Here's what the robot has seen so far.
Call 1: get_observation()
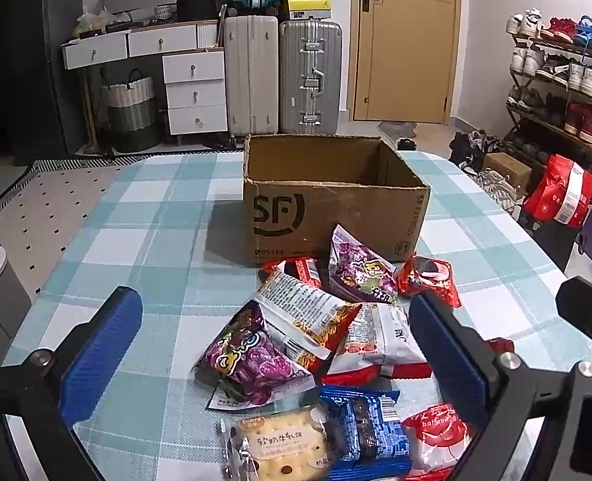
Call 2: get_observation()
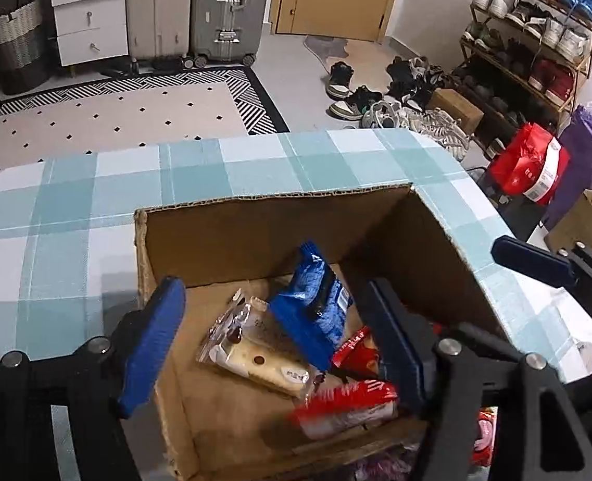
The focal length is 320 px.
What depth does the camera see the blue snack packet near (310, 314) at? About 0.2 m from the camera.
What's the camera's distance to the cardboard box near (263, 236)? I'd estimate 0.2 m.
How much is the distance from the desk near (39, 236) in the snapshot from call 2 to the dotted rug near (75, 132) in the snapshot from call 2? Around 1.0 m.
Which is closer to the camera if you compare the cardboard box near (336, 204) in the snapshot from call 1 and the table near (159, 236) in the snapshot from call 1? That would be the cardboard box.
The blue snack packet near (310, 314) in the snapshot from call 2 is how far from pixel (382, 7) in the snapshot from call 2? Around 2.5 m, point to point.
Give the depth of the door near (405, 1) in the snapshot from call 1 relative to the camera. 1.8 m or so.
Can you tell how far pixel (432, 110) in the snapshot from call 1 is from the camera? The camera is 2.4 m from pixel (432, 110) in the snapshot from call 1.
